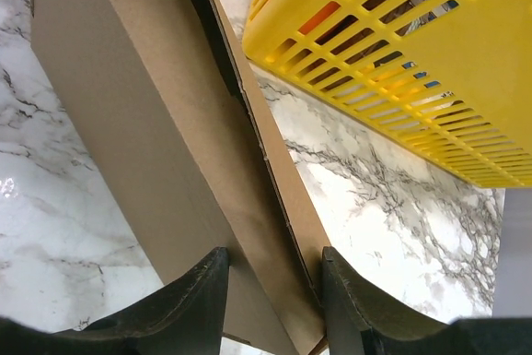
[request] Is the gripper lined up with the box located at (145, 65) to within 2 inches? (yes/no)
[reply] No
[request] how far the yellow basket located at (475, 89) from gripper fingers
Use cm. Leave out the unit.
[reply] 21.4
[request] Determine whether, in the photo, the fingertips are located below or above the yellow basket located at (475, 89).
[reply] Below
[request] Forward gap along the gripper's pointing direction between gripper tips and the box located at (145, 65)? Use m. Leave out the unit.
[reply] 0.039
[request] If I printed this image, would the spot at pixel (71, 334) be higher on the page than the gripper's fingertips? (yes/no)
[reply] No
